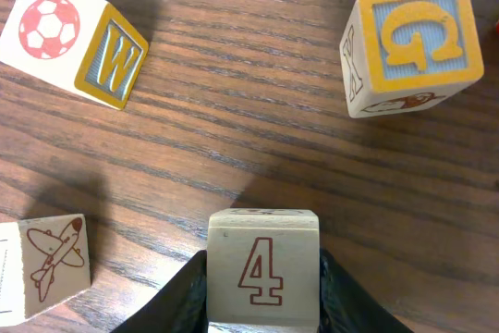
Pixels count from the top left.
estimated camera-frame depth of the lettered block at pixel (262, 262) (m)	0.08
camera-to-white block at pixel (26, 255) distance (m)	0.09
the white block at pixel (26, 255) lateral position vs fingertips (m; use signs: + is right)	-0.07
